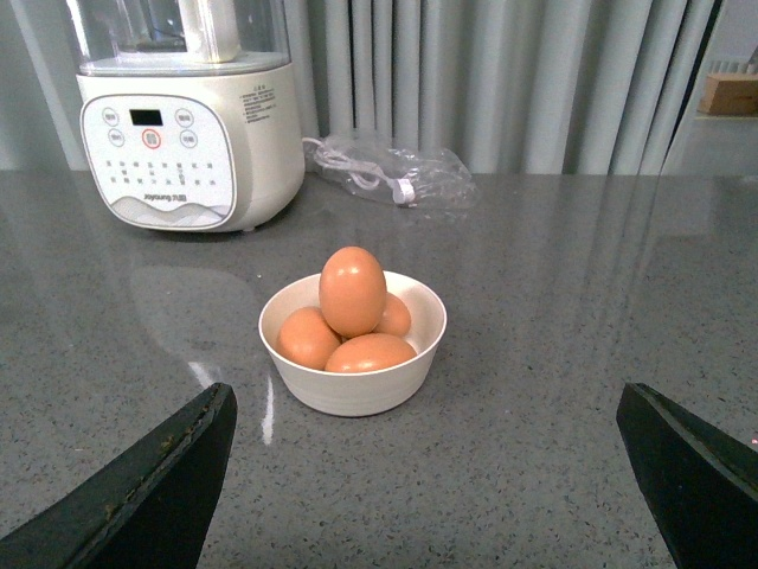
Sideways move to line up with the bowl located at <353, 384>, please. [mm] Left by 23 mm.
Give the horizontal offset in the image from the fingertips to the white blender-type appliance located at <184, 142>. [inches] Left by 7.6 in.
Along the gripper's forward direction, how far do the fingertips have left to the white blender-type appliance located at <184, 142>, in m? 0.376 m.
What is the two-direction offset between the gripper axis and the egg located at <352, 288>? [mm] Left by 25 mm, down by 73 mm.
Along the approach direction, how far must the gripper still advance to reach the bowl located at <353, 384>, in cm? 12.5 cm.
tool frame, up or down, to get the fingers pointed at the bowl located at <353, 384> Down.
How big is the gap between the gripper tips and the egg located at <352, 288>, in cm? 18.9 cm.
